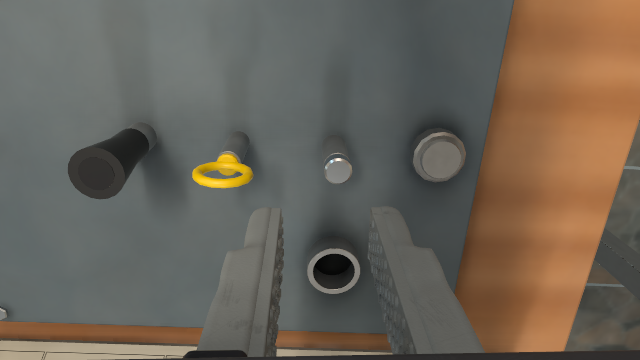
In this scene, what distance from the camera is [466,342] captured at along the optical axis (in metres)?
0.095

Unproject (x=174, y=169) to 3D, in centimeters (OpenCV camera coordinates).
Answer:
(-8.6, -0.6, 26.8)

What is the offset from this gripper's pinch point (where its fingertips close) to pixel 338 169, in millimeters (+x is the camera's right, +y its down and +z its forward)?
(7, -24, 62)

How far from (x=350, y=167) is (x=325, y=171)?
13 mm

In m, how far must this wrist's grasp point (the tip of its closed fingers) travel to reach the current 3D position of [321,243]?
0.121

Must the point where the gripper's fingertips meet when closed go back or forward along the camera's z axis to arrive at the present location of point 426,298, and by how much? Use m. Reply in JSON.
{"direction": "back", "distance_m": 0.054}

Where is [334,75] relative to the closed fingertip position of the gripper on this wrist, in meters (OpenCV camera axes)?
(0.006, -0.076, 0.088)

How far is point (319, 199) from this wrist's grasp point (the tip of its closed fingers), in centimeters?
11.5

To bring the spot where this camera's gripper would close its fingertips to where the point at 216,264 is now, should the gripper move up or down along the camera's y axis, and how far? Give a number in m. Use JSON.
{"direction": "down", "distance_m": 0.036}

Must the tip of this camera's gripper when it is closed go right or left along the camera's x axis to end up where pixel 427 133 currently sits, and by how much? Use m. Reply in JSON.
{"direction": "right", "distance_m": 0.059}

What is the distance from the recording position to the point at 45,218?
27.7 centimetres

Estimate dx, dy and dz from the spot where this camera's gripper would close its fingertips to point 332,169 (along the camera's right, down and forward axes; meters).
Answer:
(0.004, -0.024, 0.062)

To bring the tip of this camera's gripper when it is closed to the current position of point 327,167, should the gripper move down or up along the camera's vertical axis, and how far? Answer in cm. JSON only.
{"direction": "up", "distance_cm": 2.5}

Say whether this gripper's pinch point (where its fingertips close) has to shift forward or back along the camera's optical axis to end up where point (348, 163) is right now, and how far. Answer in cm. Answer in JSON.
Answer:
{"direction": "forward", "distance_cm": 6.2}

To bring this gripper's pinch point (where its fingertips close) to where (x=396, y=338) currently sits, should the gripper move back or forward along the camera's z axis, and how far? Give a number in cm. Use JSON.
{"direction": "back", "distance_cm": 5.2}

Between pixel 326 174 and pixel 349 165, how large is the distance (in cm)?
1.2

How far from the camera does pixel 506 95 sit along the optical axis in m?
0.266

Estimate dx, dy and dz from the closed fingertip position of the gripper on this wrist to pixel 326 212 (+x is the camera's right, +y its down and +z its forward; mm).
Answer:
(2, 2, 118)

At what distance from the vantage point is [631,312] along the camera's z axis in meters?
1.318

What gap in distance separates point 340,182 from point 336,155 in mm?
14
